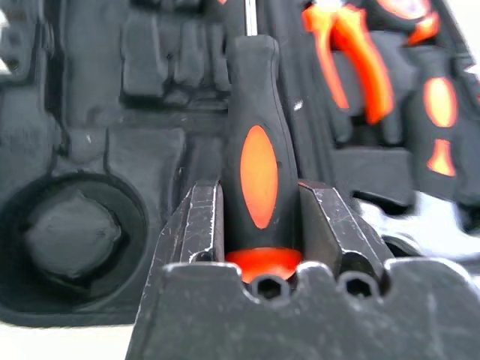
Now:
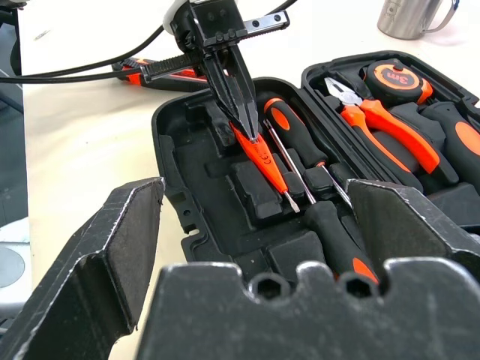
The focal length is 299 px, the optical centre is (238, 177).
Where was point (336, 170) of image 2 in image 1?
hidden
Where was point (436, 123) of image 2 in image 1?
[412, 70]
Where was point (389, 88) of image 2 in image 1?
[380, 7]
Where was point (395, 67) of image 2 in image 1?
out of view
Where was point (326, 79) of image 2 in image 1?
out of view
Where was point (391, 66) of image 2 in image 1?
out of view
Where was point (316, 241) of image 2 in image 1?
[179, 141]
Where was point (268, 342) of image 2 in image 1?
on the gripper
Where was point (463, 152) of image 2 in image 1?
[422, 114]
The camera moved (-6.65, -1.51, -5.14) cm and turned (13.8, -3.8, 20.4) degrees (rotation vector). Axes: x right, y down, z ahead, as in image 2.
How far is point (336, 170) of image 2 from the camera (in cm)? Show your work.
Same point in image 1: hidden, so can't triangulate
Estimated depth ~ 22.9 cm
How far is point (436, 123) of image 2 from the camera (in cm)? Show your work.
Same point in image 1: (412, 70)
Lens distortion: small
With the camera's turn undone = (412, 70) rotated by (-13.8, 3.8, -20.4) degrees = (390, 89)
Disparity in x = 390 - 436 = -46 px
Pixels from centre = 390 - 238 = 152 px
Depth = (focal length * move right - pixels from centre * move ahead) / disparity = (299 * (-6.65) - 152 * (-5.14)) / (-46) = (-1988.35 - (-781.28)) / (-46) = -1207.07 / (-46) = 26.2 cm
